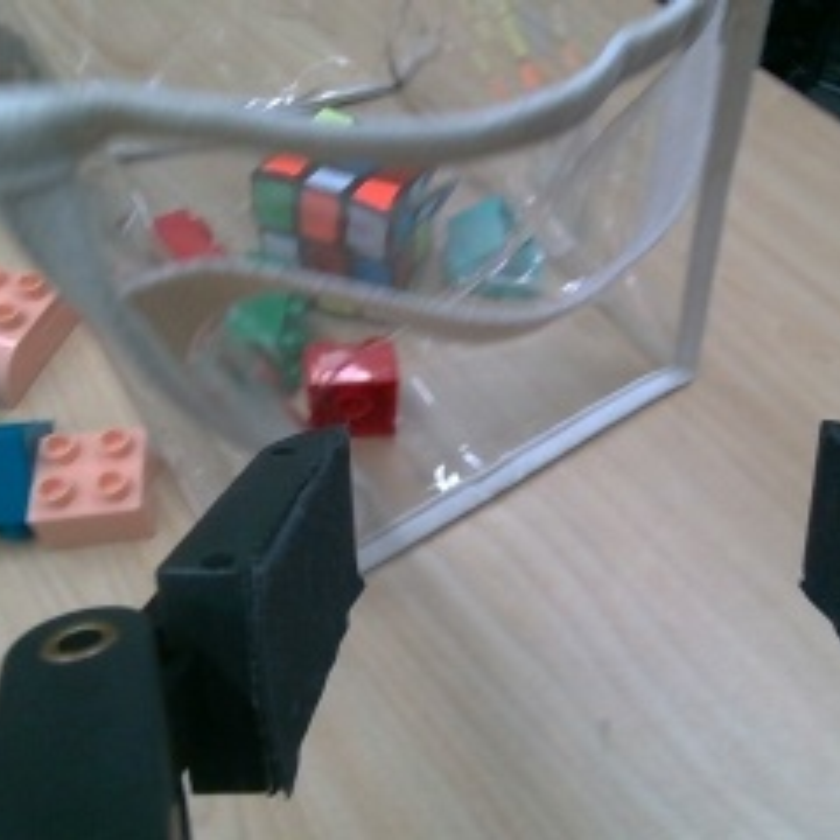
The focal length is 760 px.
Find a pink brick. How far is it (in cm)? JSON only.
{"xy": [89, 498], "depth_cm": 23.2}
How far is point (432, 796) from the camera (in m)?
0.216
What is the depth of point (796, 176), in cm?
43.3
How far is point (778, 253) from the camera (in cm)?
38.9
